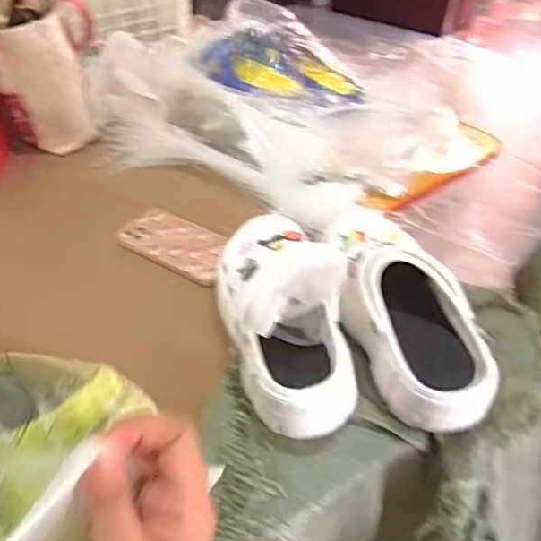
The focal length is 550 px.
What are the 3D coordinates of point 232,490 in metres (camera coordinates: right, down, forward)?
(-0.034, 0.185, 0.462)

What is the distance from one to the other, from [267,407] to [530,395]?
243mm

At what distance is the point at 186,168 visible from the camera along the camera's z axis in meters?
0.813

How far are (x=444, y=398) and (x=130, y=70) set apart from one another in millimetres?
651

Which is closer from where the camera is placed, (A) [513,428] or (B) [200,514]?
(B) [200,514]

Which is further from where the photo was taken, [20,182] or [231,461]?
[20,182]

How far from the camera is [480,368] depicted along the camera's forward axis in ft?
1.642

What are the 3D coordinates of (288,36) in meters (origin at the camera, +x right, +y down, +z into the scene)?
(0.026, -0.389, 0.918)

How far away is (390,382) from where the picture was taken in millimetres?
510

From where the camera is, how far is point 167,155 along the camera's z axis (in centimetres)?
82.5

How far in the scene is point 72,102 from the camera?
0.817 meters

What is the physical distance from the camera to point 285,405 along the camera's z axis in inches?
18.59

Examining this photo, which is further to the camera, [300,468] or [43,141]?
[43,141]

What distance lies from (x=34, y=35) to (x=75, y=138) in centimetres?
18.2

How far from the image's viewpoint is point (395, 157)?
804 millimetres

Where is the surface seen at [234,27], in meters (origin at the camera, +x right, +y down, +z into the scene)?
(-0.064, -0.407, 0.917)

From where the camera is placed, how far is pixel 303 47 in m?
0.912

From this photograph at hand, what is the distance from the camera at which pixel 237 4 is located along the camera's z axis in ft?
2.993

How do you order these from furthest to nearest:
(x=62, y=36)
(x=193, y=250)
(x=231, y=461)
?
(x=62, y=36) → (x=193, y=250) → (x=231, y=461)

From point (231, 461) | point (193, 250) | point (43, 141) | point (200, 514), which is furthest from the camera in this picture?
point (43, 141)

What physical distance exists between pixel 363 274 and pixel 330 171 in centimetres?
28.6

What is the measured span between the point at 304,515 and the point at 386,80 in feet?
2.695

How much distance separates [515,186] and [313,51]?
1443mm
